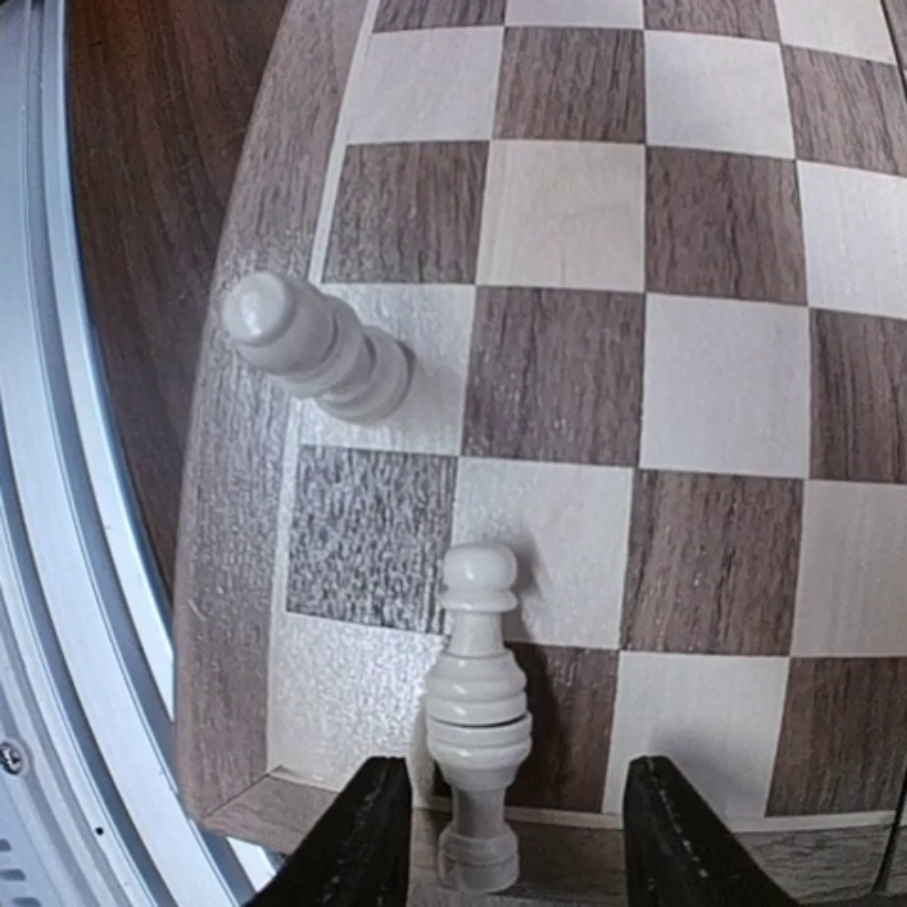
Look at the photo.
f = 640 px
hand move to the checkered wooden board at 637,222: right 1 inch, then up 3 inches, then forward 2 inches
